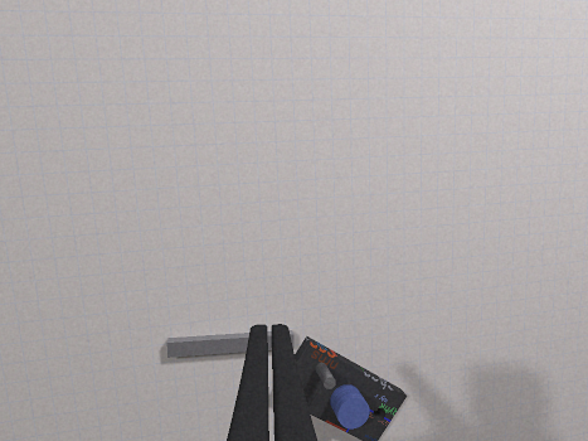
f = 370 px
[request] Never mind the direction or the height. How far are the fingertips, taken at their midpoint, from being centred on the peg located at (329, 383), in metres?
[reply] 0.103
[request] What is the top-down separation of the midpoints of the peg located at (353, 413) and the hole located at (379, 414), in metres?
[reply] 0.029
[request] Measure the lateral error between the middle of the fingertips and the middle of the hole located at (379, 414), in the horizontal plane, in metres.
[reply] 0.159
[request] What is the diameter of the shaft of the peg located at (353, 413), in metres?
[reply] 0.022
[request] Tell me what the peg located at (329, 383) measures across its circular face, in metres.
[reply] 0.008
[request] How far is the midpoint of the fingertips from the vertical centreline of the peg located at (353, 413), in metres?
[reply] 0.133
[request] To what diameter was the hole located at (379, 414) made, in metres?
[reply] 0.010
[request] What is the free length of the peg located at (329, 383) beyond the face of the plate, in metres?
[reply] 0.018
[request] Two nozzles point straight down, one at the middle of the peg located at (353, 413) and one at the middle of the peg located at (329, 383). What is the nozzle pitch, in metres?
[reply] 0.030
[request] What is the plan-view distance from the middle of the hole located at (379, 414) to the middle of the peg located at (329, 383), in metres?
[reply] 0.058
